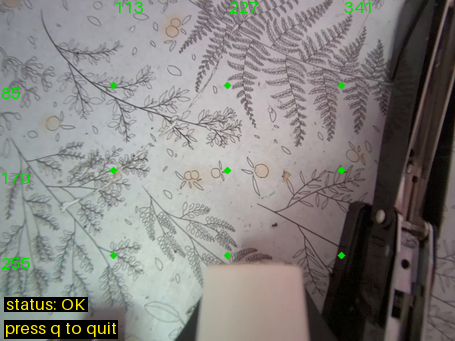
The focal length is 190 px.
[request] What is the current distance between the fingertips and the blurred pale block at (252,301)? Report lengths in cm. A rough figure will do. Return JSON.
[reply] {"result_cm": 3}
